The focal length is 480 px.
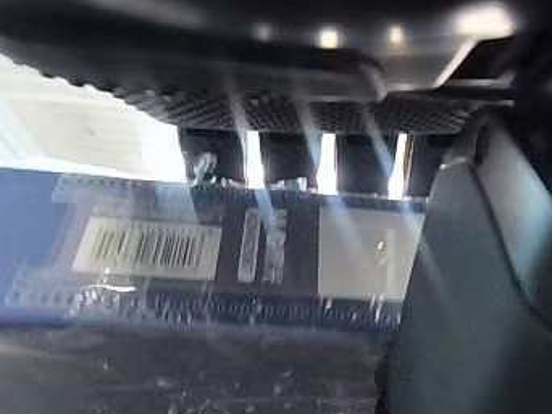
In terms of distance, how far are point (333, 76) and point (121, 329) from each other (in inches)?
1.82

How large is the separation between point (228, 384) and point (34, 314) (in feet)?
0.104

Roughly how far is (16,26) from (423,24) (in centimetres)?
4.5

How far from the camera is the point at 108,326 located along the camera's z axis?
71mm

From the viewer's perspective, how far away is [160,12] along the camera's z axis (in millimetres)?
54

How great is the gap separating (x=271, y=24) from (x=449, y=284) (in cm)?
3.5

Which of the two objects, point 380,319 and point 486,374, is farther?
point 380,319

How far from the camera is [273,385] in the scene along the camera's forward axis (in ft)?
0.271

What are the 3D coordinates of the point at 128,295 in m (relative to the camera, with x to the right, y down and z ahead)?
(-0.021, 0.013, 0.073)

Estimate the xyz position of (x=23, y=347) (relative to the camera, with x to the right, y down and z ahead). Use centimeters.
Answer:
(-3.8, 2.2, 7.8)

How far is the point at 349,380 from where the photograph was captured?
3.09 inches

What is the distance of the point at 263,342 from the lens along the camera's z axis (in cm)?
6.9

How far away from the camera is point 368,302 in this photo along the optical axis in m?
0.070

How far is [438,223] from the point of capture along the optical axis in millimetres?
59

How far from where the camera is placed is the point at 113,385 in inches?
3.35

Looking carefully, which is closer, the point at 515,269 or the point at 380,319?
the point at 515,269

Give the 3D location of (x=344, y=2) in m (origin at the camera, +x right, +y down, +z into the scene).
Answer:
(0.007, -0.021, 0.050)

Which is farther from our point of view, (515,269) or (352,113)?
(352,113)

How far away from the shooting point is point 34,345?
7.7 cm

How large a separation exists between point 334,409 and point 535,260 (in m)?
0.058
